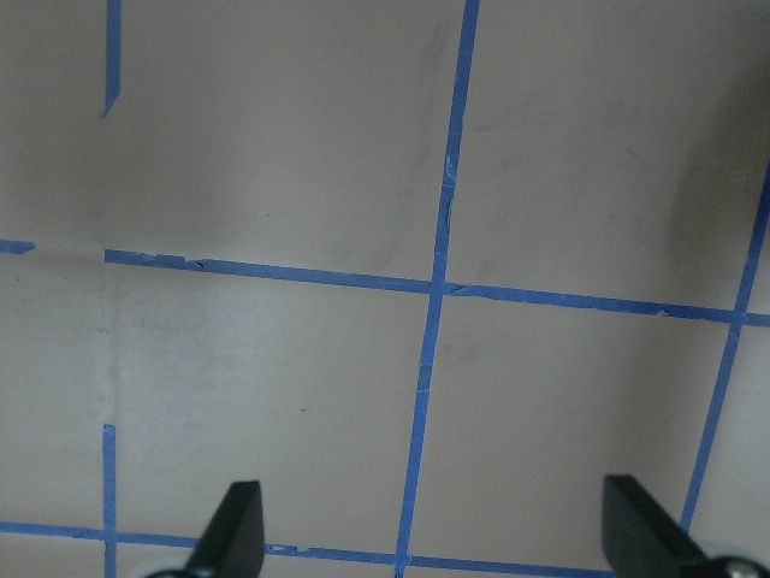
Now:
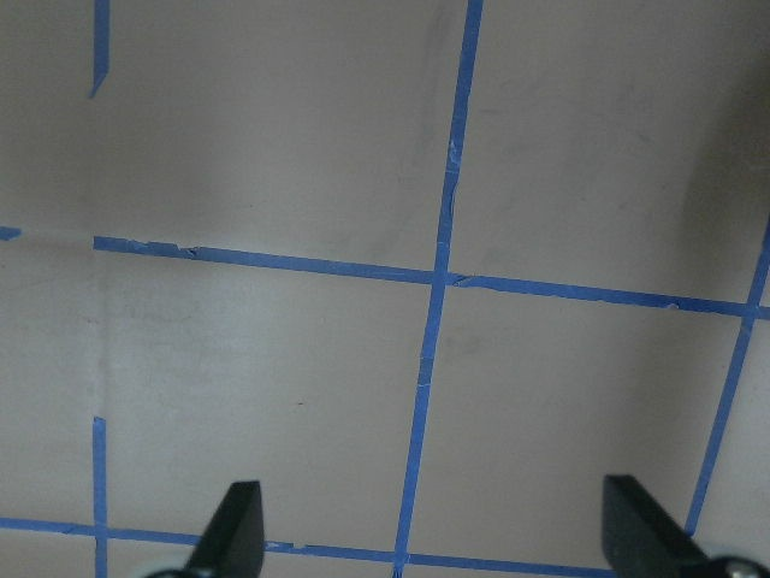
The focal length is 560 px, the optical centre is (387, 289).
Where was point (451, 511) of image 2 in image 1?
[451, 513]
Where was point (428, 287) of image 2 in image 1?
[427, 296]
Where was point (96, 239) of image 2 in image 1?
[107, 252]
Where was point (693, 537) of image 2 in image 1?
[691, 537]
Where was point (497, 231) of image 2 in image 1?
[492, 242]
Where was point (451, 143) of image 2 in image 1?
[447, 159]
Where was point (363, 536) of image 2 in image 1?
[366, 539]
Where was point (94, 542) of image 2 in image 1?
[103, 546]
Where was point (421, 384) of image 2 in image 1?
[421, 390]
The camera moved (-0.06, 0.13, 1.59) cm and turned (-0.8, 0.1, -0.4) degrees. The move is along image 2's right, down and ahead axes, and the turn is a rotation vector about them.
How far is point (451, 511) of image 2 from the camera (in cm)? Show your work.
Same point in image 1: (451, 513)
Lens distortion: small
Corrected for the turn = (451, 513) rotated by (0.8, -0.1, 0.4) degrees = (448, 504)
Disparity in y = 504 - 511 = -7 px, too small to triangulate
Estimated depth ≈ 45.5 cm
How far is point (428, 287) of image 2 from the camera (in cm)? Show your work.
Same point in image 1: (427, 296)
Lens distortion: small
Corrected for the turn = (427, 296) rotated by (0.8, -0.1, 0.4) degrees = (426, 288)
Disparity in x = 426 - 428 = -2 px, too small to triangulate
Estimated depth ≈ 41.0 cm
